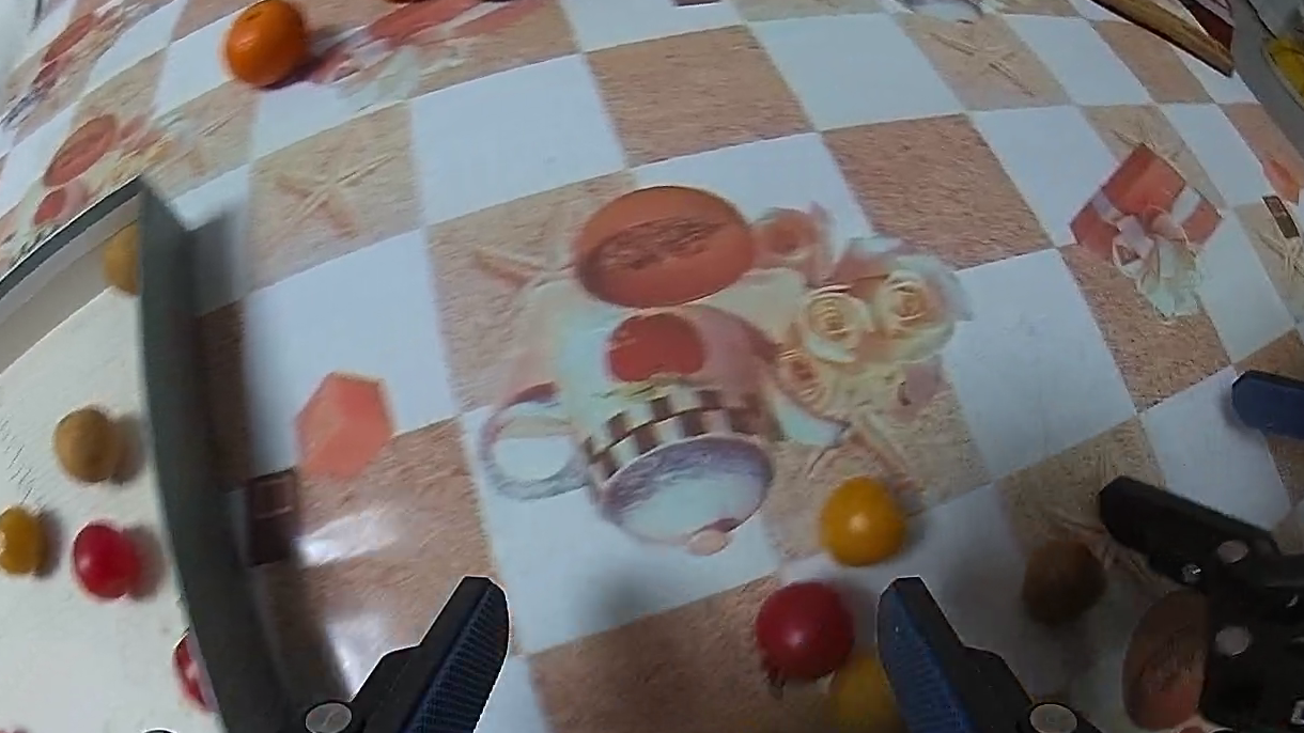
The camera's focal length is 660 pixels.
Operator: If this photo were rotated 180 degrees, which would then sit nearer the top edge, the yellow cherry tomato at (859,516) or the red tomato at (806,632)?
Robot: The red tomato.
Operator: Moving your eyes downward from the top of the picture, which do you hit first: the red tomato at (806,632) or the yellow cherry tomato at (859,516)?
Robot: The yellow cherry tomato.
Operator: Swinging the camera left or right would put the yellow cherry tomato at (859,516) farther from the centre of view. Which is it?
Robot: Left.
